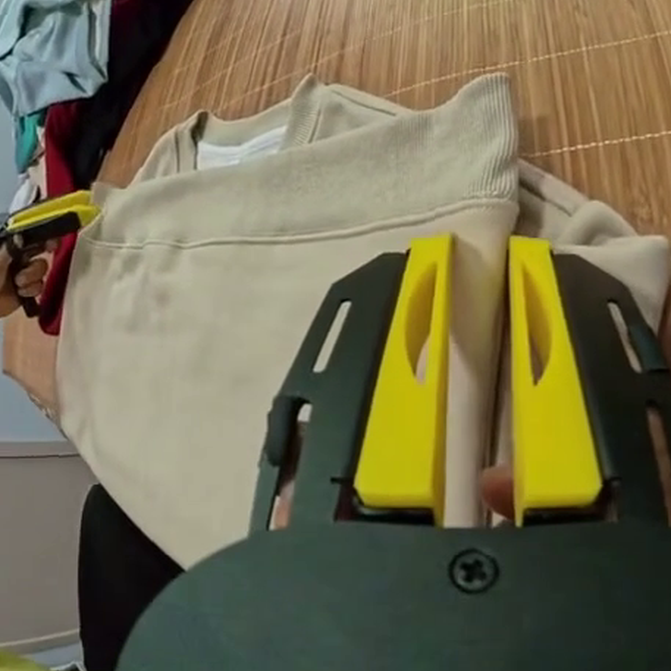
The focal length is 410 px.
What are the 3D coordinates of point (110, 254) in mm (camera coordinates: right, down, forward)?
(-293, -87, 498)

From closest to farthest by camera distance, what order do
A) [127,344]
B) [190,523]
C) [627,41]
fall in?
[627,41] → [190,523] → [127,344]

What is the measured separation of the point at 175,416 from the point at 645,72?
0.434 meters

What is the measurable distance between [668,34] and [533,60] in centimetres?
9.1

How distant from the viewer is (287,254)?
0.283 metres

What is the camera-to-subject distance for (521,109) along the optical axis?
20.5 centimetres

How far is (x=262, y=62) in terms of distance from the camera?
15.15 inches

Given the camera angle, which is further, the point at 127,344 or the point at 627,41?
the point at 127,344

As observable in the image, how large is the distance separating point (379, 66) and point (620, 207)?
0.221 metres

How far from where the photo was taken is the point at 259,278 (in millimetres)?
296

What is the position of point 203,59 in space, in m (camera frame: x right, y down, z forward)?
(-0.207, -0.352, 0.478)

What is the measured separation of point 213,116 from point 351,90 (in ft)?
0.702

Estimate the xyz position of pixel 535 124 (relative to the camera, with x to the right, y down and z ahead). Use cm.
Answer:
(11.4, -12.5, 20.0)

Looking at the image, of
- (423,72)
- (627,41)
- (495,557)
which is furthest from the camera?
(423,72)

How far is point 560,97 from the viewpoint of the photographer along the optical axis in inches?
7.44

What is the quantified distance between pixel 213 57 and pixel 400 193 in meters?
0.412

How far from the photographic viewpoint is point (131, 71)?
1.964 feet

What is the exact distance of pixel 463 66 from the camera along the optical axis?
232mm

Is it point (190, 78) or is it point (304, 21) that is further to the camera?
point (190, 78)

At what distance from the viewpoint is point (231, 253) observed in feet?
1.059

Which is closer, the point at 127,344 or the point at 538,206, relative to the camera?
the point at 538,206

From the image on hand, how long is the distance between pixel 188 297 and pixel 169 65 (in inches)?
17.75

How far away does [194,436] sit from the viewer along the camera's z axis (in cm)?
33.8
